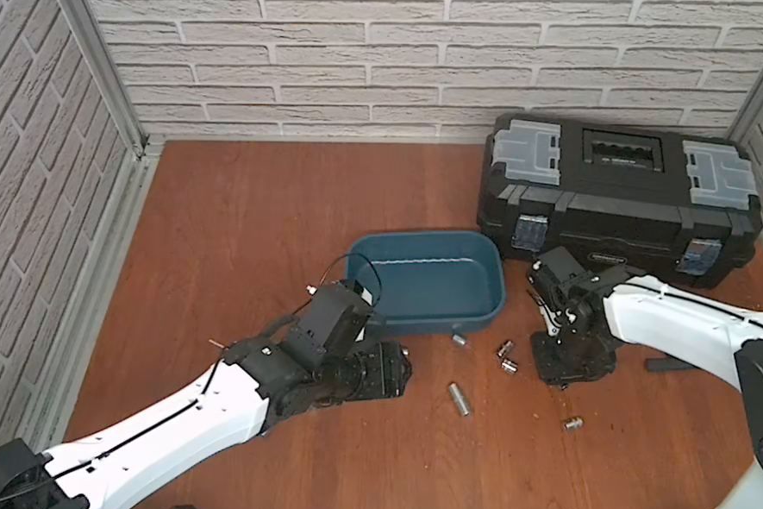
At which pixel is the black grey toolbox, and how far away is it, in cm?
(666, 205), 91.6 cm
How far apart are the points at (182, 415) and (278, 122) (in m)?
0.801
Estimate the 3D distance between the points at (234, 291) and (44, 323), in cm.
28.9
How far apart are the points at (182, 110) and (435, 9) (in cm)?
53.4
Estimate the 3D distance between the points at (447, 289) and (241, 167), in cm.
46.3
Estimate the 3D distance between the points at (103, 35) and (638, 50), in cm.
93.8
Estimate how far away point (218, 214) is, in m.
1.119
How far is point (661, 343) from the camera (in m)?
0.613
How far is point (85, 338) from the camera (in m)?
0.985
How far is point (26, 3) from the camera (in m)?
0.910
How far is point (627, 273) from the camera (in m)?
0.698
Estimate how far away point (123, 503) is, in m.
0.463
